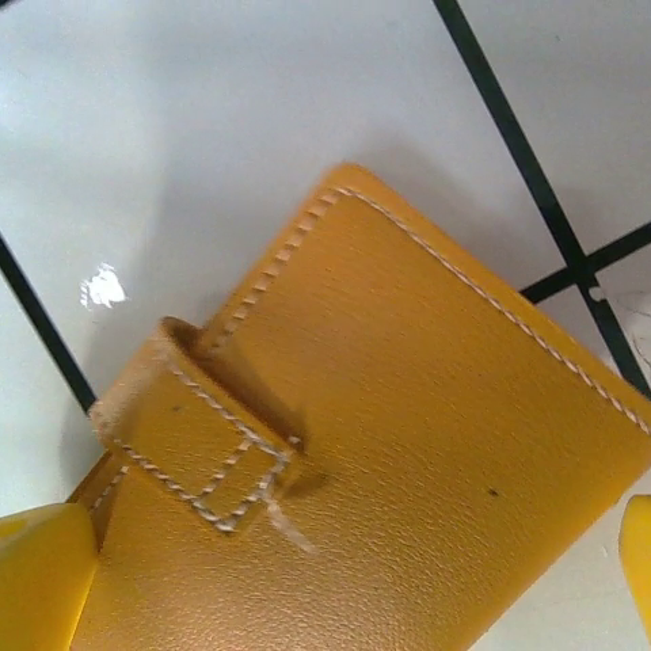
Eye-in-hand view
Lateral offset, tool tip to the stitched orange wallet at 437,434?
Right by 1.4 cm.
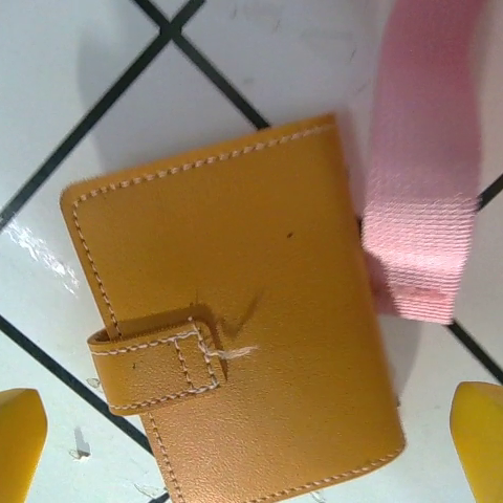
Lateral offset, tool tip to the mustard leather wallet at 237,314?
Left by 0.2 cm.
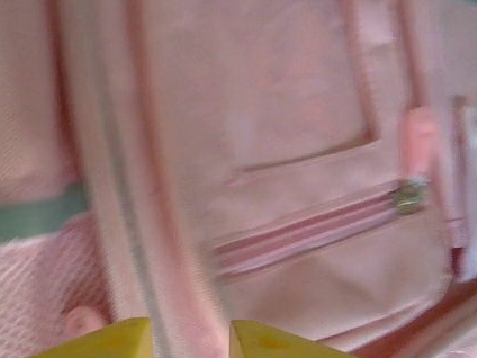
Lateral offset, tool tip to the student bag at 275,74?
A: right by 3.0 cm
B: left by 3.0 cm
A
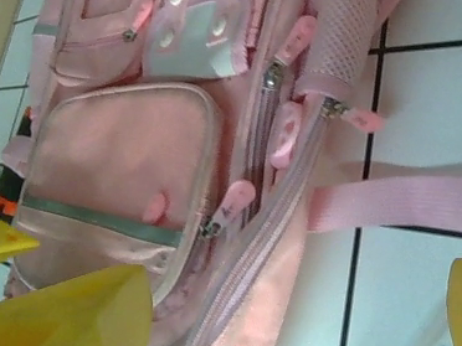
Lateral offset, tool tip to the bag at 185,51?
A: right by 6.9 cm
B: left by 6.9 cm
B
